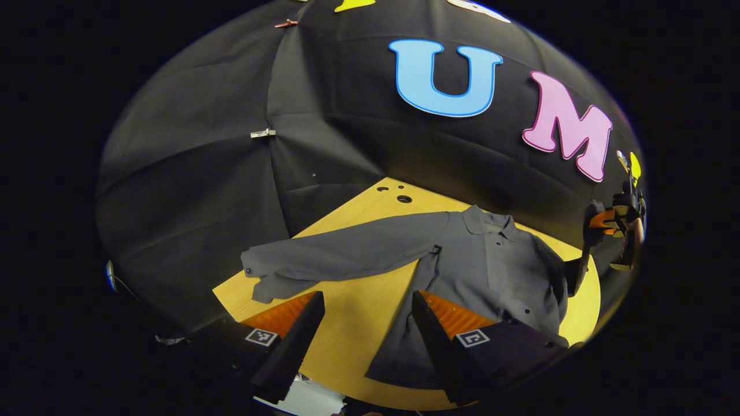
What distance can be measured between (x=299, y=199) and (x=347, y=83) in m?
0.575

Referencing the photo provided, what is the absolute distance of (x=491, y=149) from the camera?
437 mm

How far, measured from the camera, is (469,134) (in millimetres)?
445

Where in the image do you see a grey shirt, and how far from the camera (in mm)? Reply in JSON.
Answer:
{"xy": [491, 266], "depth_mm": 356}

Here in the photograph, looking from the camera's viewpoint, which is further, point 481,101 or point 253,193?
point 253,193

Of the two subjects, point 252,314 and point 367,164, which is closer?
point 252,314

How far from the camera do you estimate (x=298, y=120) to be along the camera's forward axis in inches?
24.28

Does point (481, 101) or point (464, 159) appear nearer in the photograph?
point (481, 101)

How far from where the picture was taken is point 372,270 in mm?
358

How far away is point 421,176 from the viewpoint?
66.7 centimetres

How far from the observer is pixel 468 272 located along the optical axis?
0.339 m

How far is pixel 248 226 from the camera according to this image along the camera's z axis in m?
0.661

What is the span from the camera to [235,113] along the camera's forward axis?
0.438 metres

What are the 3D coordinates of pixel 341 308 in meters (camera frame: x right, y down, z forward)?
(-0.049, 0.189, 0.279)

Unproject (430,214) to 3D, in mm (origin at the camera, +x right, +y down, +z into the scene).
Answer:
(180, 7, 528)

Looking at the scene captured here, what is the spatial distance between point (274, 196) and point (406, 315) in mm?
702

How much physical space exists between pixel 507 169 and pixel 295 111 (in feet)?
2.613

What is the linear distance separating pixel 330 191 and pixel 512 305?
2.637ft

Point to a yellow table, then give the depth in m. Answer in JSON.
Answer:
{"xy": [358, 312], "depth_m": 0.275}
